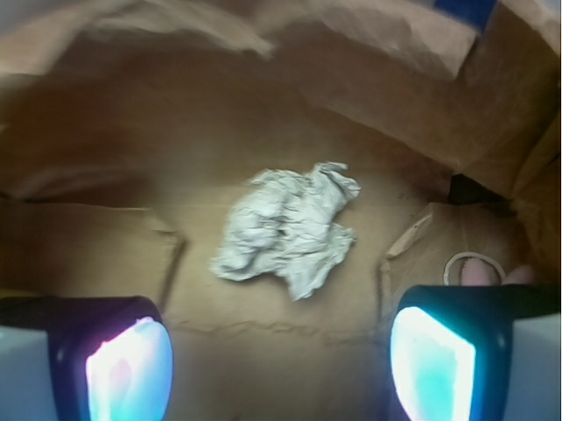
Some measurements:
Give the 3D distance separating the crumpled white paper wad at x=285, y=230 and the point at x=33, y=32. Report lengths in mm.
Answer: About 101 mm, straight-line.
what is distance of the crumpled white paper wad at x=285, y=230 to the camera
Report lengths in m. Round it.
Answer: I'd estimate 0.12 m.
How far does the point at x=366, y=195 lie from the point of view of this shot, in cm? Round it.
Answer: Its depth is about 15 cm.
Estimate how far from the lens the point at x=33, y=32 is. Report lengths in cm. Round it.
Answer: Roughly 7 cm from the viewpoint.
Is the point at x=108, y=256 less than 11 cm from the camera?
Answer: No
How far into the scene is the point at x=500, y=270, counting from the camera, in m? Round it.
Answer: About 0.13 m.
